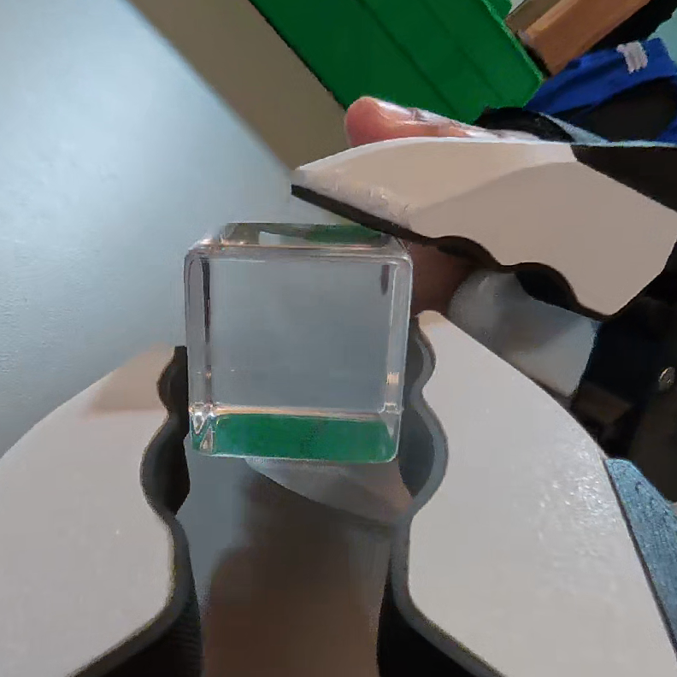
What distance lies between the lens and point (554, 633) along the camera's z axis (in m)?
0.070

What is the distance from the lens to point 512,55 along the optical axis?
16.71 inches

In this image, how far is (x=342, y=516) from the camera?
22.9 centimetres

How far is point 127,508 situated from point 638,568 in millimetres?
60

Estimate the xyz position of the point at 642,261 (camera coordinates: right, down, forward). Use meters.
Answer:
(0.068, -0.017, 0.164)

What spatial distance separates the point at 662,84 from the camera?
238.8cm

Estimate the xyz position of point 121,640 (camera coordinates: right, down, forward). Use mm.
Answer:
(-22, 31, 66)

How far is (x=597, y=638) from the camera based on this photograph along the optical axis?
0.228ft

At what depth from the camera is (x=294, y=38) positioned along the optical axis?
0.440 m

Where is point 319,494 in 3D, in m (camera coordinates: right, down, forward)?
(-0.005, 0.034, 0.146)

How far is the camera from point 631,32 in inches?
112.25

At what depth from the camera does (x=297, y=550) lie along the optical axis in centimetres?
20.3

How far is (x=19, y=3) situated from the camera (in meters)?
0.244
